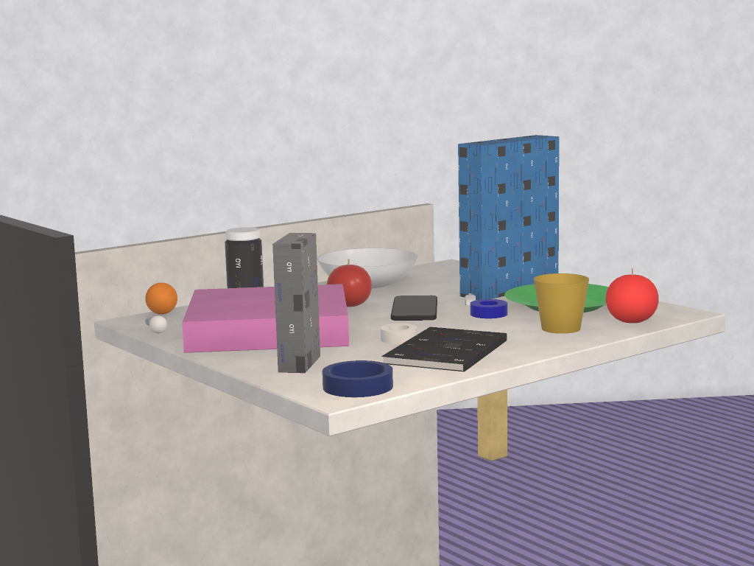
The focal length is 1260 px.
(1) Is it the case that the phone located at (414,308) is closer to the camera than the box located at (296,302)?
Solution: no
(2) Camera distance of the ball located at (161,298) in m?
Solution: 2.11 m
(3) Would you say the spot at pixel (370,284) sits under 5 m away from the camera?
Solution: yes
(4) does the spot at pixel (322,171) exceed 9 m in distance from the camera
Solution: no
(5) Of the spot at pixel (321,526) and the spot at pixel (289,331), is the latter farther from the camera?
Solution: no
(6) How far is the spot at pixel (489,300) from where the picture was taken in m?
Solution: 2.10 m
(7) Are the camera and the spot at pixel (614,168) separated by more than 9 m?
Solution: no
